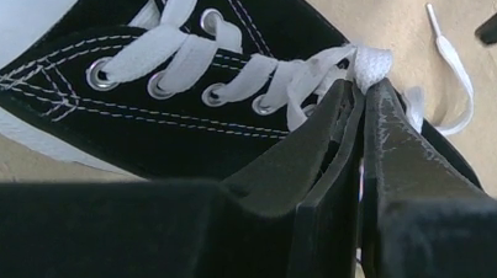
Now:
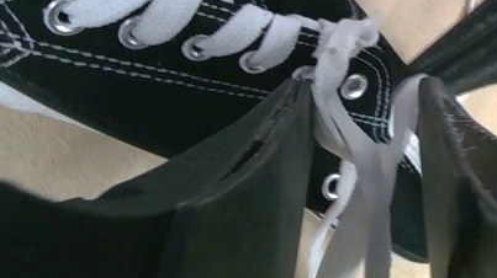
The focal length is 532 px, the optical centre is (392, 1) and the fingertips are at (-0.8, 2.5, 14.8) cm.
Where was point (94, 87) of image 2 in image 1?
[128, 135]
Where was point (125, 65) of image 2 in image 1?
[154, 114]
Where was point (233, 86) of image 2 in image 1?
[248, 128]
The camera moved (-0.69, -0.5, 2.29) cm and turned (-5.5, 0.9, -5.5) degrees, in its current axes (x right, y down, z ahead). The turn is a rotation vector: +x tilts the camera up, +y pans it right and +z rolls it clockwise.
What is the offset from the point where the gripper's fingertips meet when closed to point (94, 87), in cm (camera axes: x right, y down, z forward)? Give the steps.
In image 1: (128, 135)
Lens distortion: small
Without the rotation = (128, 135) rotated by (5.5, -0.9, 5.5) degrees = (113, 57)
Shift in y = 57 − 87 = -30 px
Pixels from centre = 57 − 1 = 56 px
Depth = (focal length × move down − pixels from centre × move ahead) ÷ shift = (532 × (-0.5) − 56 × 2.29) ÷ (-30) = (-266 − 128.24) ÷ (-30) = -394.24 ÷ (-30) = 13.1 cm
Right of the camera = (x − centre x) × depth ÷ focal length = (94 − 392) × 13.1 ÷ 532 = -7.3 cm
Down from the camera = (y − centre y) × depth ÷ focal length = (87 − 1) × 13.1 ÷ 532 = 2.1 cm
Offset = (right, down, depth) − fingertips = (-7.3, 2.1, 13.1) − (-0.8, 2.5, 14.8) = (-6.5, -0.4, -1.7) cm
Between the fingers? no
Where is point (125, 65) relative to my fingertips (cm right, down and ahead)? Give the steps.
In image 1: (154, 114)
Lens distortion: small
Without the rotation = (154, 114) rotated by (5.5, -0.9, 5.5) degrees = (140, 39)
Shift in y = 39 − 65 = -26 px
Pixels from centre = 39 − 1 = 38 px
Depth = (focal length × move down − pixels from centre × move ahead) ÷ shift = (532 × (-0.5) − 38 × 2.29) ÷ (-26) = (-266 − 87.02) ÷ (-26) = -353.02 ÷ (-26) = 13.6 cm
Right of the camera = (x − centre x) × depth ÷ focal length = (125 − 392) × 13.6 ÷ 532 = -6.8 cm
Down from the camera = (y − centre y) × depth ÷ focal length = (65 − 1) × 13.6 ÷ 532 = 1.6 cm
Offset = (right, down, depth) − fingertips = (-6.8, 1.6, 13.6) − (-0.8, 2.5, 14.8) = (-6.0, -0.9, -1.2) cm
Between the fingers? no
